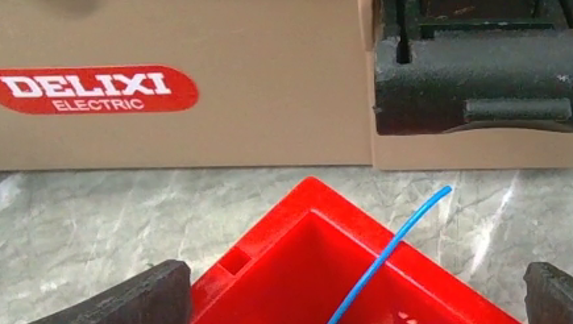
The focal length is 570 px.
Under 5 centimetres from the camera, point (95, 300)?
no
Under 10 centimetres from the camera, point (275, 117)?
no
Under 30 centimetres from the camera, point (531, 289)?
yes
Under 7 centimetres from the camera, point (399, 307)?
no
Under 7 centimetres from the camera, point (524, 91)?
no
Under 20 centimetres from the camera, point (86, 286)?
no
